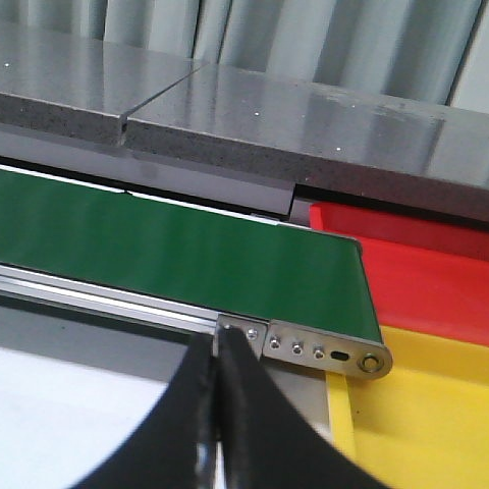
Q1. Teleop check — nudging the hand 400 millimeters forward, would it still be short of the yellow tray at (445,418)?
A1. no

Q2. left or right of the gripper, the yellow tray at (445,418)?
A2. right

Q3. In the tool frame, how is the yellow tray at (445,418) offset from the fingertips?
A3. 164 millimeters right, 183 millimeters down and 199 millimeters forward

